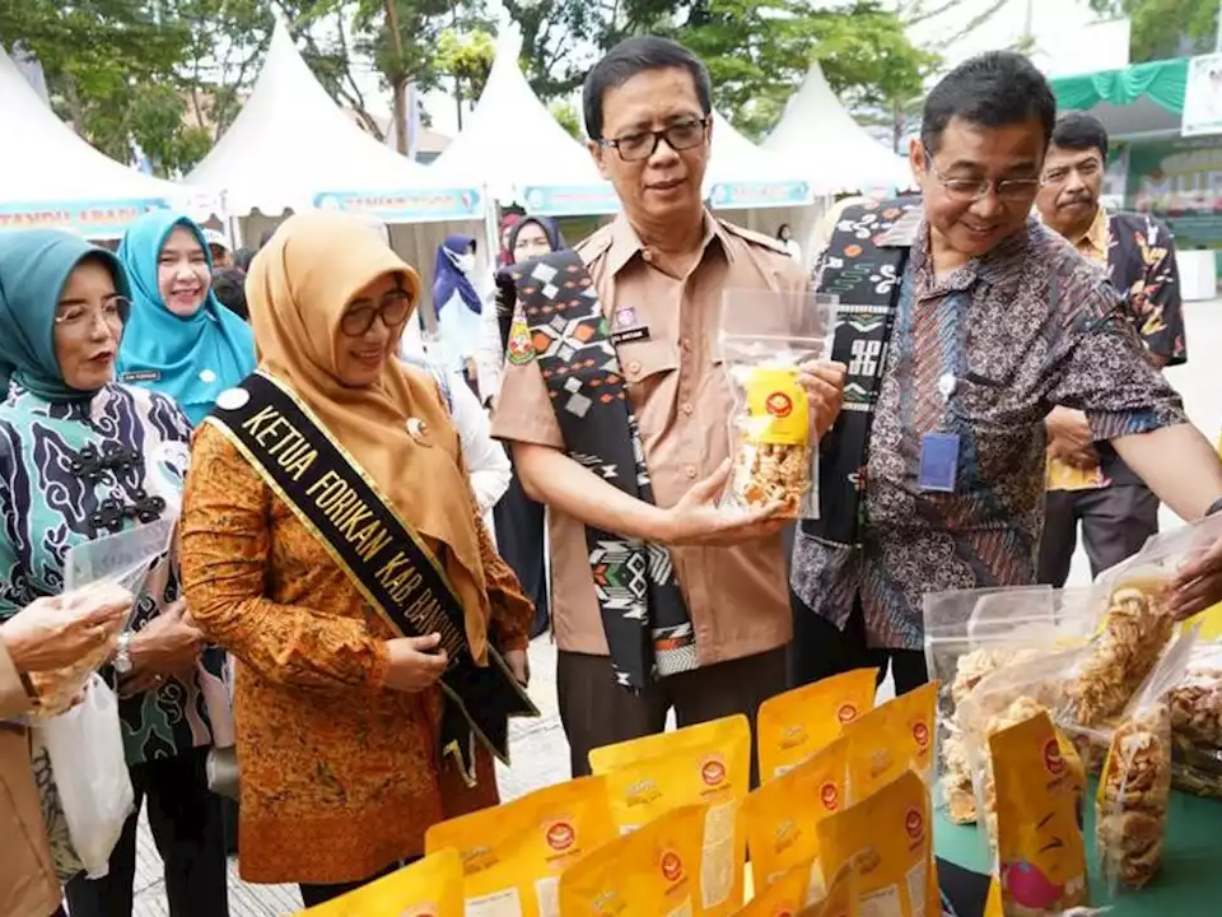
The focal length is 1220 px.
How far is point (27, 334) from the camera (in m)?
1.637
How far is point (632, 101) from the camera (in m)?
1.457
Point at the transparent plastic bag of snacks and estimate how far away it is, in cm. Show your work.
Location: (1139, 777)
Edges: (1114, 894), (1175, 637)
Size in pixels = √((1175 - 1114)² + (894 - 637)²) = 264 px
Actual size ≈ 26.1 cm
Distance = focal length × actual size / size in pixels = 1220 × 26.1 / 264 = 120.6 cm
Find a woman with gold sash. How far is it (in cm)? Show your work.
Location: (329, 599)
Edges: (318, 213), (368, 878)
Size in pixels = √((368 - 318)² + (878 - 213)²) = 667 px
Actual size ≈ 79.9 cm
Distance = focal length × actual size / size in pixels = 1220 × 79.9 / 667 = 146.1 cm
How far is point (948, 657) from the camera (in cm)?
130.5
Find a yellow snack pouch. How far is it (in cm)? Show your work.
Location: (1038, 822)
Edges: (1027, 720), (1045, 915)
Size in pixels = √((1045 - 1027)² + (915 - 720)²) = 196 px
Actual size ≈ 17.8 cm
Distance = focal length × actual size / size in pixels = 1220 × 17.8 / 196 = 110.8 cm
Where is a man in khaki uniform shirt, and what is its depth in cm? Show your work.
Location: (671, 417)
Edges: (657, 38), (665, 724)
Size in pixels = √((665 - 657)² + (724 - 38)²) = 686 px
Actual size ≈ 86.6 cm
Distance = focal length × actual size / size in pixels = 1220 × 86.6 / 686 = 154.0 cm
